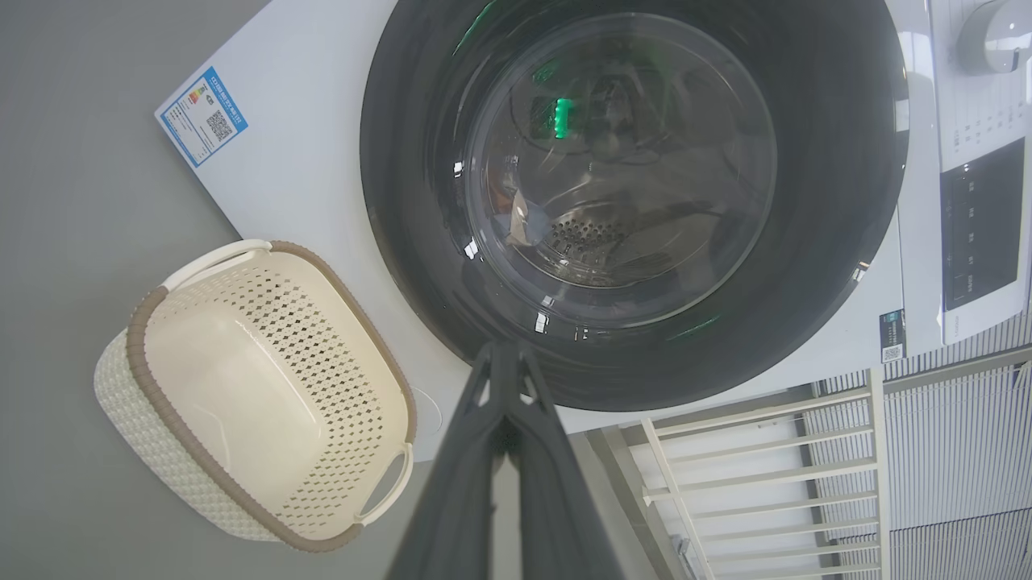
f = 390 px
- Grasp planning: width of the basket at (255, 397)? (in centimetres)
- About 29.2 centimetres across.
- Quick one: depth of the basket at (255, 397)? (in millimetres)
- About 488 millimetres from the camera.
